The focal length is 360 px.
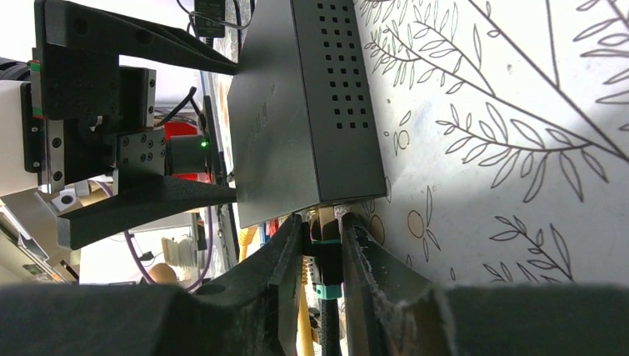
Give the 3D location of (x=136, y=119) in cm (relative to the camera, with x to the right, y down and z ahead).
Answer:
(-13.4, -4.4, 27.2)

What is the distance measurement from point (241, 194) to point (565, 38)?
0.211 meters

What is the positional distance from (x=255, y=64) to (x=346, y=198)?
0.320 ft

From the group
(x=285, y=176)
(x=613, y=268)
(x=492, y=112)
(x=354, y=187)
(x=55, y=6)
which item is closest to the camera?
(x=613, y=268)

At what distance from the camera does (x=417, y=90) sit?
0.341 ft

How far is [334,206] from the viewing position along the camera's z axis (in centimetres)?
13.9

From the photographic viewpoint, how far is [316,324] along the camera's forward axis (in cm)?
19.1

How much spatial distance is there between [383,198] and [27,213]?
0.949m

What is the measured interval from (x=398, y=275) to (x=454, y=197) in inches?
1.12

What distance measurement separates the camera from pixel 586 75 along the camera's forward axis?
61 millimetres

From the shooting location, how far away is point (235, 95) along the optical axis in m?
0.237

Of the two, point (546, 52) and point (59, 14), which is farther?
point (59, 14)

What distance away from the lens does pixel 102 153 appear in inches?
9.77

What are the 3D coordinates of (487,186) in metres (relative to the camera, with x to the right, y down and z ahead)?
(0.041, 0.002, 0.083)

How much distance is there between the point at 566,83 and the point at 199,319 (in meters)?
0.072

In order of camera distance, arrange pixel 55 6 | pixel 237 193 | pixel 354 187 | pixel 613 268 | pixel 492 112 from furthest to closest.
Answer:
pixel 237 193, pixel 55 6, pixel 354 187, pixel 492 112, pixel 613 268

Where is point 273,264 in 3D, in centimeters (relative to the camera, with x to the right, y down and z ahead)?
(-1.0, 2.1, 8.8)

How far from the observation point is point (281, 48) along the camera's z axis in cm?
14.0

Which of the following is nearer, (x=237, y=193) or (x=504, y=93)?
(x=504, y=93)

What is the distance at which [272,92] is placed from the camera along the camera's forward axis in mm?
157

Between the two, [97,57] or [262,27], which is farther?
[97,57]

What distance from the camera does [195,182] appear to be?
0.288 meters
